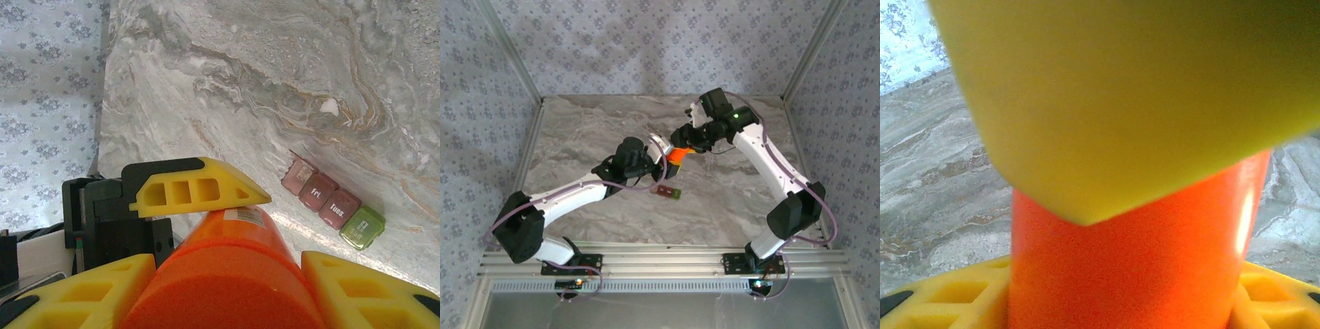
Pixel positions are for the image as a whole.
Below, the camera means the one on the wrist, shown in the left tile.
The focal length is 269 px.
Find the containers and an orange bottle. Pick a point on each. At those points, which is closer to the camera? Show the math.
Containers: at (334, 200), depth ≈ 28.8 cm
Orange bottle: at (233, 274), depth ≈ 6.4 cm
Depths: 6.4 < 28.8
Closer to the camera: orange bottle
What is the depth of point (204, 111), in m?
0.430
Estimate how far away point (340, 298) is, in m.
0.062
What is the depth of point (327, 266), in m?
0.078
